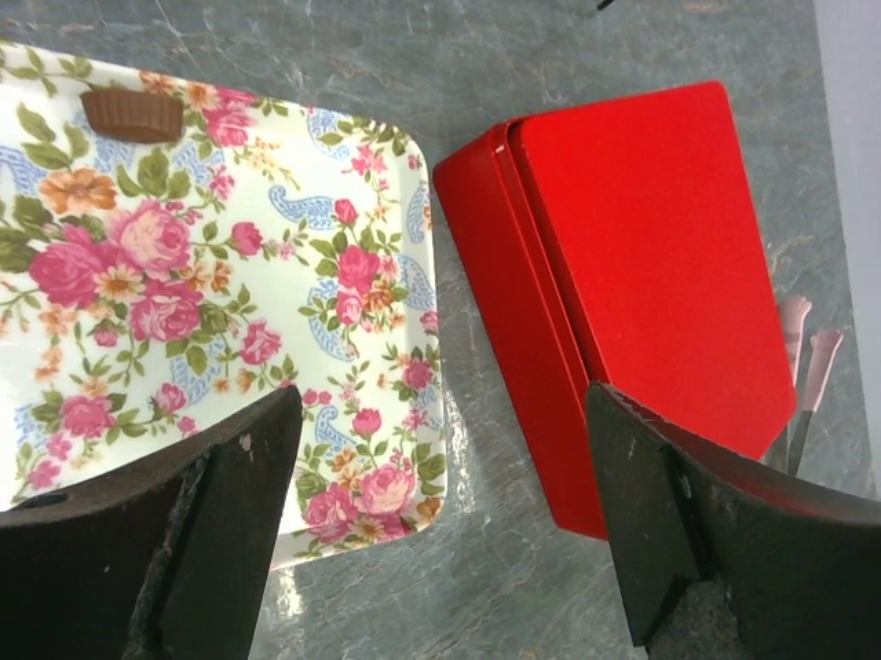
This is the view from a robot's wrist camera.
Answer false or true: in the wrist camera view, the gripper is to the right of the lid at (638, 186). false
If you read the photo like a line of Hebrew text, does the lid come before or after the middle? before
